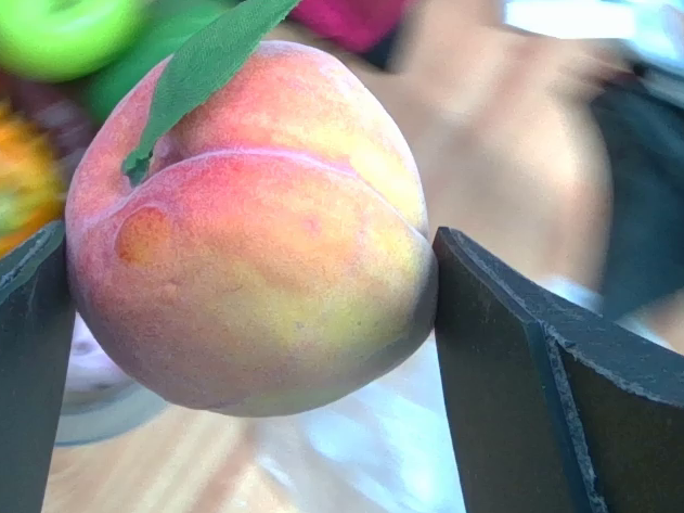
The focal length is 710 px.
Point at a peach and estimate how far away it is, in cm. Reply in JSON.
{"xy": [260, 236], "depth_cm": 11.1}
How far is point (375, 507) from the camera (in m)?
0.416
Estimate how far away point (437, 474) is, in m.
0.430
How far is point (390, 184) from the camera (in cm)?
12.7
